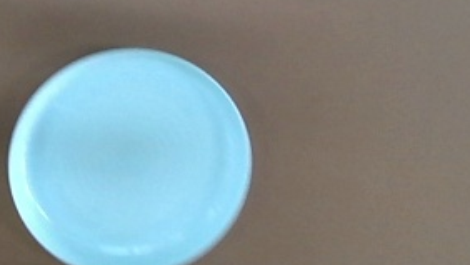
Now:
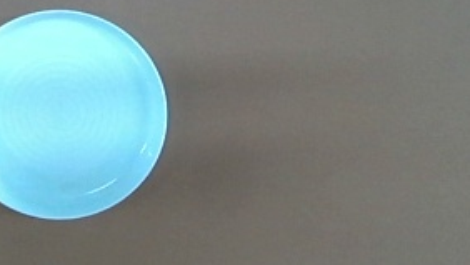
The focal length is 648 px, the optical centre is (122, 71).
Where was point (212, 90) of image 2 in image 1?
[296, 164]
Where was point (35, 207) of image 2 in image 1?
[84, 259]
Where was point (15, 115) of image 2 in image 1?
[79, 156]
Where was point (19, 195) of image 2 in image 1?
[68, 245]
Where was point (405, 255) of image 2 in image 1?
out of view
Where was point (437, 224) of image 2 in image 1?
out of view
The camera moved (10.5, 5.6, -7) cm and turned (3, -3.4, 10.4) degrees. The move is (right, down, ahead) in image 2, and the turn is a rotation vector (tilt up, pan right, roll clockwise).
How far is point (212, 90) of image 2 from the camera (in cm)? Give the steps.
Match in image 1: (296, 164)
Lens distortion: small
With the camera's turn undone = (296, 164) rotated by (-3, 3.4, -10.4) degrees = (357, 163)
Shift in x = 357 - 212 = 145 px
Pixels from centre = 357 - 122 = 235 px
Depth = (focal length × move right - pixels from centre × move ahead) / shift = (648 × 10.5 - 235 × (-7)) / 145 = (6804 - (-1645)) / 145 = 8449 / 145 = 58.3 cm
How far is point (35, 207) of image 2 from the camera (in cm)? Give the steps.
Match in image 1: (84, 259)
Lens distortion: small
With the camera's turn undone = (84, 259) rotated by (-3, 3.4, -10.4) degrees = (160, 297)
Shift in x = 160 - 35 = 125 px
Pixels from centre = 160 - 122 = 38 px
Depth = (focal length × move right - pixels from centre × move ahead) / shift = (648 × 10.5 - 38 × (-7)) / 125 = (6804 - (-266)) / 125 = 7070 / 125 = 56.6 cm
